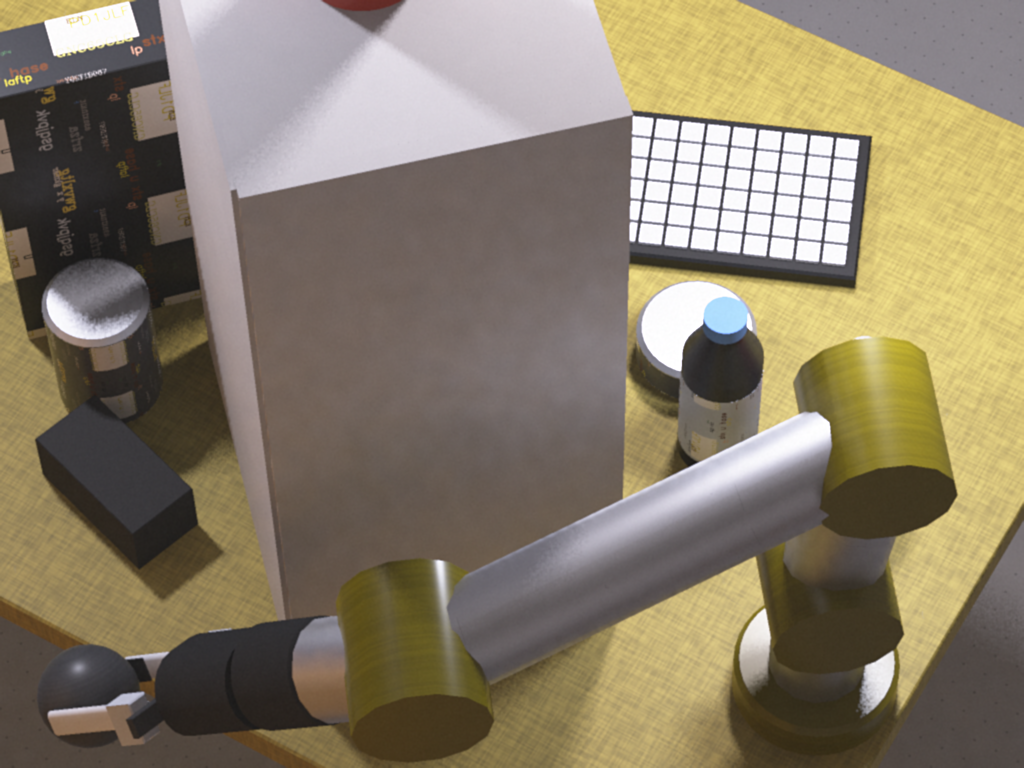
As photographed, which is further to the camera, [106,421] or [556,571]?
[106,421]

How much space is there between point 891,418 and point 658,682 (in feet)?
1.229

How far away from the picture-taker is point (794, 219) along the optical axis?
269.7 centimetres

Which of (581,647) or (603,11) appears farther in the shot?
(603,11)

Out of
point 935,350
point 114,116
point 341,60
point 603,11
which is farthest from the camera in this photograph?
point 603,11

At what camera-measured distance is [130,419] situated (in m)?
2.621

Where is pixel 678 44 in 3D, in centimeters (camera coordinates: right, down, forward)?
(12.5, -25.6, 280.6)

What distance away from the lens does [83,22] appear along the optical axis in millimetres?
2467

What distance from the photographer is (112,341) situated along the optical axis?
2538mm

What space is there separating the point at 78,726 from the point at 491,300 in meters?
0.410

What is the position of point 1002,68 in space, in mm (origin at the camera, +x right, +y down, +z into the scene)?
(476, -306, 3617)

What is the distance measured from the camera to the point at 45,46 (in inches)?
96.71

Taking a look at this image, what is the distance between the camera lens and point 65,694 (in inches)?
93.29

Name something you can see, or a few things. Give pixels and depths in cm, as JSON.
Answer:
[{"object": "box", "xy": [117, 481], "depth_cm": 254.6}, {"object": "ball", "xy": [85, 687], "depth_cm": 236.8}]

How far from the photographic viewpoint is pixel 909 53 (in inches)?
142.85

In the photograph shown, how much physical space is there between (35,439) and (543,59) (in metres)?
0.631

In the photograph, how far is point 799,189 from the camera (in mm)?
2711

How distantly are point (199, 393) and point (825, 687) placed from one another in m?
0.508
